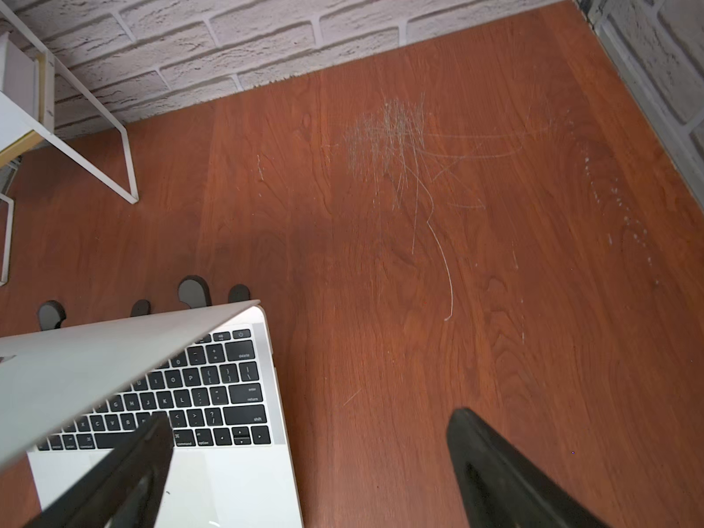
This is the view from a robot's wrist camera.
Based on this photo, what's the distance between the surface at (x=633, y=514) and the surface at (x=519, y=306)?

6.6 in

hey which is further back, the surface at (x=519, y=306) or the surface at (x=198, y=162)

The surface at (x=198, y=162)

Tell me the distance between the surface at (x=247, y=251) and the surface at (x=590, y=484).

16.7 in

how far apart the surface at (x=312, y=72) and the surface at (x=24, y=147)

18.0 in

Need the closer of the surface at (x=590, y=484) and the surface at (x=24, y=147) to the camera.

The surface at (x=590, y=484)

